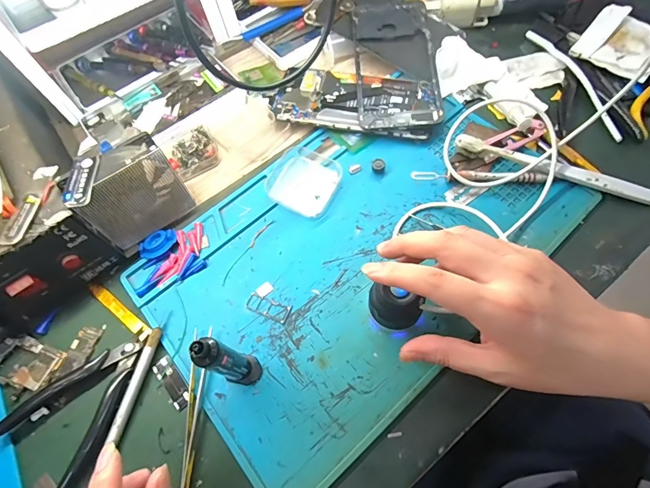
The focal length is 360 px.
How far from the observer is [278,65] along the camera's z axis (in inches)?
17.59

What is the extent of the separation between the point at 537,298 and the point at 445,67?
11.45 inches

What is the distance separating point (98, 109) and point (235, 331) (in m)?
0.330

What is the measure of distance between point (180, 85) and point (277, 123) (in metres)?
0.146

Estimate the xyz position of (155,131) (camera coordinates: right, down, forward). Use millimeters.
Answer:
(-196, -130, 417)

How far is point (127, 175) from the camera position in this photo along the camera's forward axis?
0.948 feet

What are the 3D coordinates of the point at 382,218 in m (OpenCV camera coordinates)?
(0.054, -0.024, 0.341)

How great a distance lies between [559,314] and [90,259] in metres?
0.350

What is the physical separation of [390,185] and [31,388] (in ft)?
1.165

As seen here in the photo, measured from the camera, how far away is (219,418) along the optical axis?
27.6 centimetres

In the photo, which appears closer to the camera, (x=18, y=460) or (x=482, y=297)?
(x=482, y=297)

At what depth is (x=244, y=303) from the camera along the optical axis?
315 millimetres

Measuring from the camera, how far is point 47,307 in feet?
1.048

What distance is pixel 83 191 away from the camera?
0.873 feet

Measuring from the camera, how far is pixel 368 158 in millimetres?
368

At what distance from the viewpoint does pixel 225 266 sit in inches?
13.04

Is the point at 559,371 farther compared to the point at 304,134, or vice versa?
the point at 304,134

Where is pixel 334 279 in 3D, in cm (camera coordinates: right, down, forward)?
(0.9, 3.1, 31.8)

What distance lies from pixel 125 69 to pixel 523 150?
0.464 m

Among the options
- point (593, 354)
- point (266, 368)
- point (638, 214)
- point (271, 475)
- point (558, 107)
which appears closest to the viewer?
point (593, 354)

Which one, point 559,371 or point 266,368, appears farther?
point 266,368

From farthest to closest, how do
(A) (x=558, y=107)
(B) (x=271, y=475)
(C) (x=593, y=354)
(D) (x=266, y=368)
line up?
(A) (x=558, y=107) > (D) (x=266, y=368) > (B) (x=271, y=475) > (C) (x=593, y=354)

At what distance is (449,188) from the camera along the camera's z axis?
0.347 m
